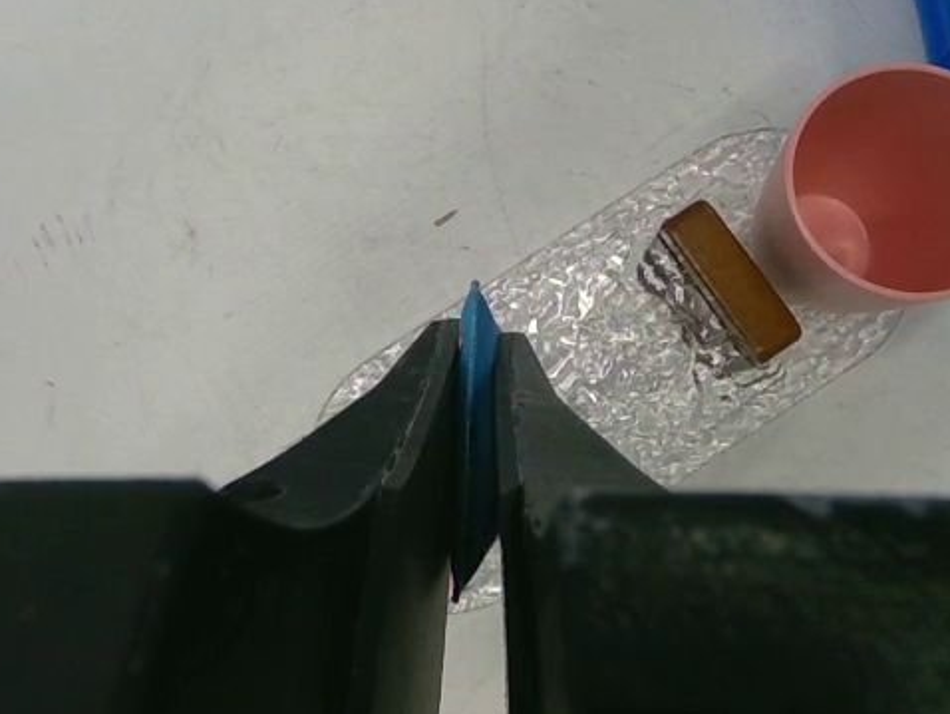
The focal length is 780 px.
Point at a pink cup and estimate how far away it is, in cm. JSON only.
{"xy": [899, 197], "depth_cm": 31.3}
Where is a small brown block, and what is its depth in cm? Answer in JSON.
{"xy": [762, 327], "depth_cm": 26.5}
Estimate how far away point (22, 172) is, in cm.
39.2
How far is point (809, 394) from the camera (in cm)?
33.7
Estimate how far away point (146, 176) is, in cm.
38.6
